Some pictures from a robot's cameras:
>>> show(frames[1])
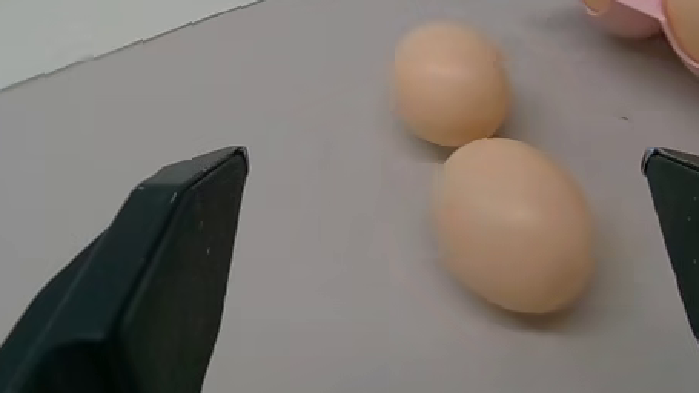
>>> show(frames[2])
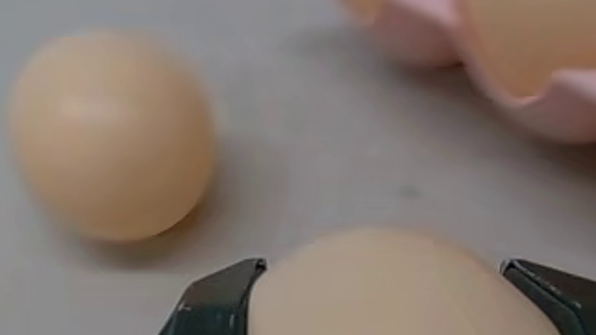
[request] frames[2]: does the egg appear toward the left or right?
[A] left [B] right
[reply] A
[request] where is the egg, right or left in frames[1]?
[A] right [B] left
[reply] A
